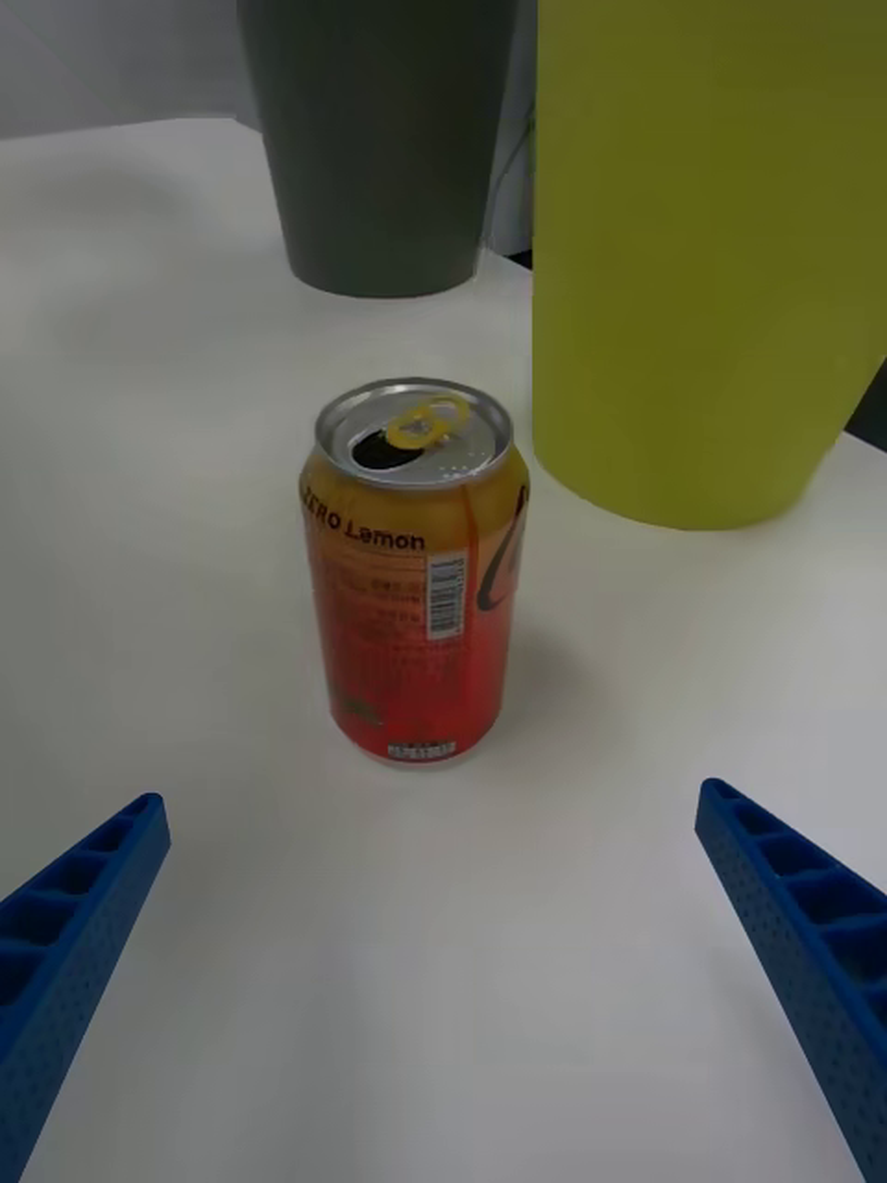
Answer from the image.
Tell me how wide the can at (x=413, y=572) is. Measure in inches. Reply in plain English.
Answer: The width of the can at (x=413, y=572) is 2.4 in.
